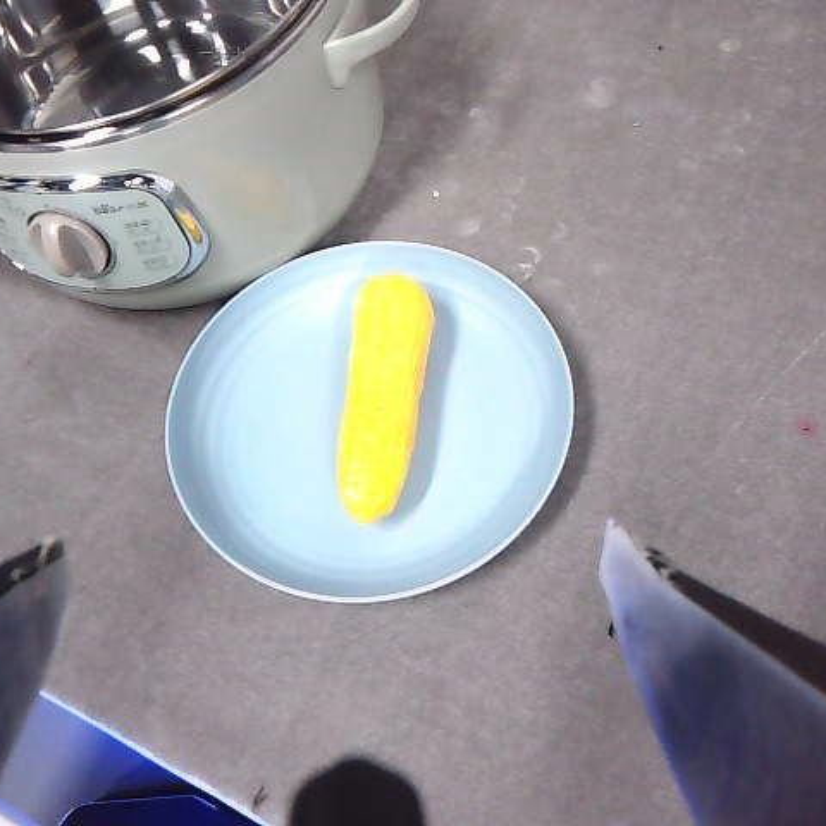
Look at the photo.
- In standard image pixel coordinates, would the check x(the lid) > x(the corn) pass?
- no
- Suppose the lid and the corn switched positions. On which side of the lid would the corn then be, left or right?
- left
- If the robot grabbed at the view's centre and missed the knob, which way should the next attempt move, right or left?
- left
- Viewed upside down, would the lid look higher in the photo than the knob?
- no
